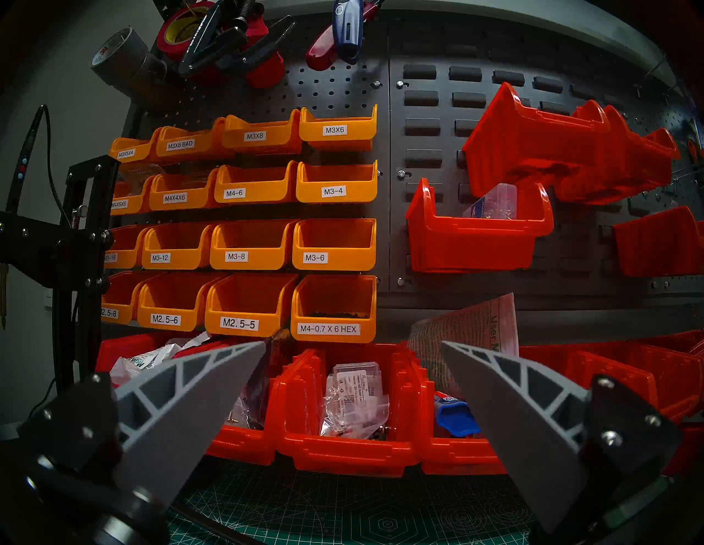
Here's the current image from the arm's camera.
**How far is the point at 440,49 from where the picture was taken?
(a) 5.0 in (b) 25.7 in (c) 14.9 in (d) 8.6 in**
c

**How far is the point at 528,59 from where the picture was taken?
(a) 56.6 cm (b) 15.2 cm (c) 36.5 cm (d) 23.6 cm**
c

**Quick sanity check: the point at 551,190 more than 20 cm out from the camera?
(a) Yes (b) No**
a

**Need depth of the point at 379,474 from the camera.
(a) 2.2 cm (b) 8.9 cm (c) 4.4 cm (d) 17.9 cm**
d

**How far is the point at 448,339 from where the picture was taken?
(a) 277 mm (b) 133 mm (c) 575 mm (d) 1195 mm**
a

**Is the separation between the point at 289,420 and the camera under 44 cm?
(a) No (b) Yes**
b

